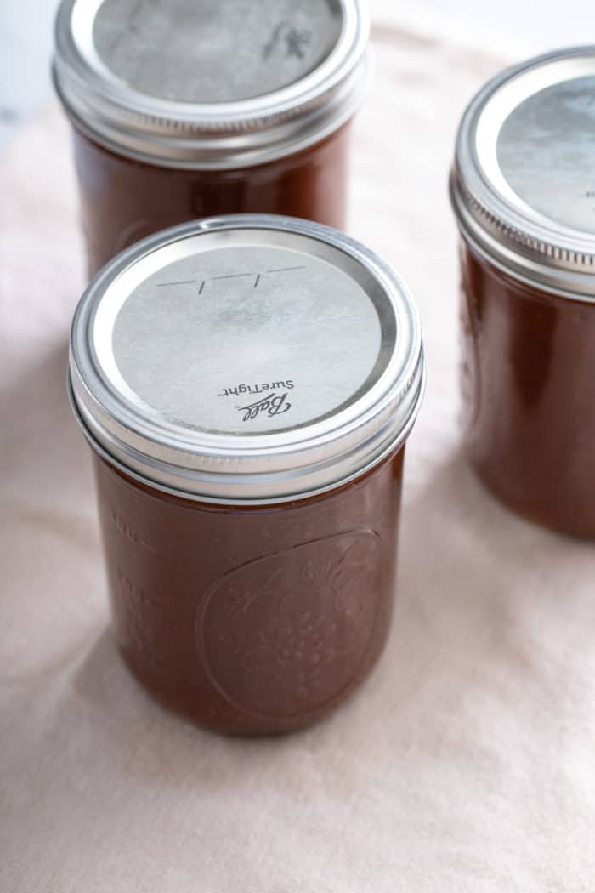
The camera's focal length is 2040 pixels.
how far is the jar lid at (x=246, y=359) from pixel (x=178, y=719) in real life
0.122 metres.

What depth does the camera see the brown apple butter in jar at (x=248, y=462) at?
0.492 metres.

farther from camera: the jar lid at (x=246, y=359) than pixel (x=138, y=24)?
No.

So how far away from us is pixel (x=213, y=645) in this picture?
0.541 metres.

